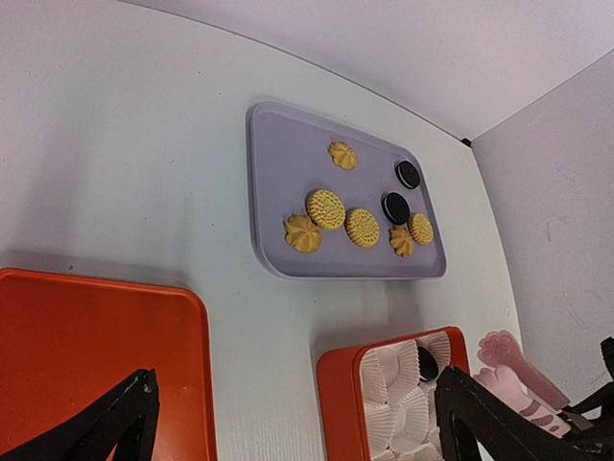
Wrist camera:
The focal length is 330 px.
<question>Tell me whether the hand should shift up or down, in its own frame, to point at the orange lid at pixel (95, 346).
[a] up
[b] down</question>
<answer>[b] down</answer>
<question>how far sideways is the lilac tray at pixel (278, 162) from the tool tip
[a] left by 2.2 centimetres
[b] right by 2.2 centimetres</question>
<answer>[a] left by 2.2 centimetres</answer>
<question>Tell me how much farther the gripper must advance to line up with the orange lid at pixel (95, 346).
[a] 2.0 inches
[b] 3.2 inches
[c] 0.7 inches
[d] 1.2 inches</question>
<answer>[b] 3.2 inches</answer>
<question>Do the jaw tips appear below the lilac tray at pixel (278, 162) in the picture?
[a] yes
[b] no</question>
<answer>[a] yes</answer>
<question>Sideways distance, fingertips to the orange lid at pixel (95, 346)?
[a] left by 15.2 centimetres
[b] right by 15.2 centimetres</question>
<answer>[a] left by 15.2 centimetres</answer>
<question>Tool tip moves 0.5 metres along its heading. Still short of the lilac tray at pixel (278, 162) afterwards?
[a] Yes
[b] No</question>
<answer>[b] No</answer>
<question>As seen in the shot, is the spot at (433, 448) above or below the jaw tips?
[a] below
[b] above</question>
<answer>[a] below</answer>
